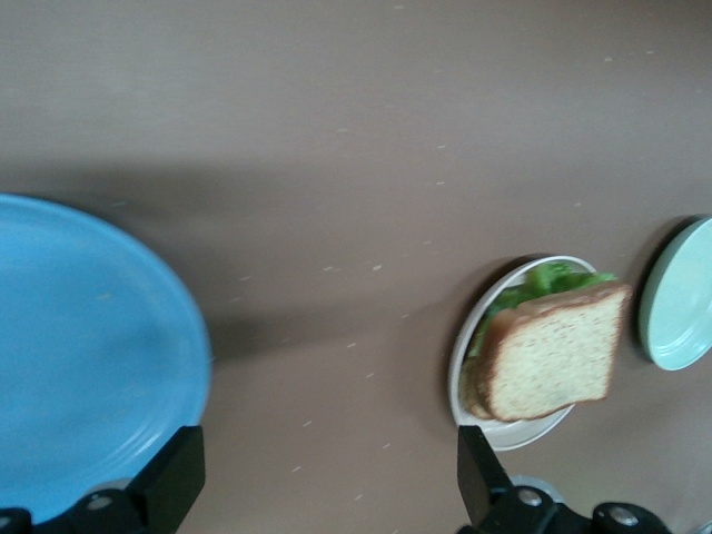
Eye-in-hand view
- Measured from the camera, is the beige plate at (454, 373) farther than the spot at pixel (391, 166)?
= Yes
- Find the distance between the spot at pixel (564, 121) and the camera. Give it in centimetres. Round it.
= 38
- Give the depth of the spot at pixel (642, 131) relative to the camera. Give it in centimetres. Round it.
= 42
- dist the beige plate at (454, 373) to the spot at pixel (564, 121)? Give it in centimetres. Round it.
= 24
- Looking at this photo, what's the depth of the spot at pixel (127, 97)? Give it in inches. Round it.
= 9
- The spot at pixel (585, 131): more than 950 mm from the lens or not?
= No
